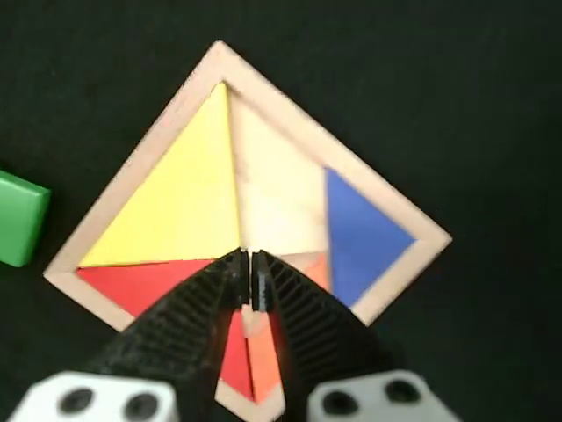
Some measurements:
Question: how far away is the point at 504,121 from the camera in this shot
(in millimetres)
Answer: The camera is 171 millimetres from the point at 504,121.

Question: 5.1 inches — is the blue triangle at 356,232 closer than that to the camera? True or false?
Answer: false

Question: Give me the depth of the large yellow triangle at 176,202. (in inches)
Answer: About 6.7 inches from the camera.

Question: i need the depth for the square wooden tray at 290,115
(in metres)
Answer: Somewhere near 0.165 metres.

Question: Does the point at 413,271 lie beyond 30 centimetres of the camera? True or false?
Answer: false

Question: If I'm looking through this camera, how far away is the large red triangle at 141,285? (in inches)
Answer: 7.0 inches.

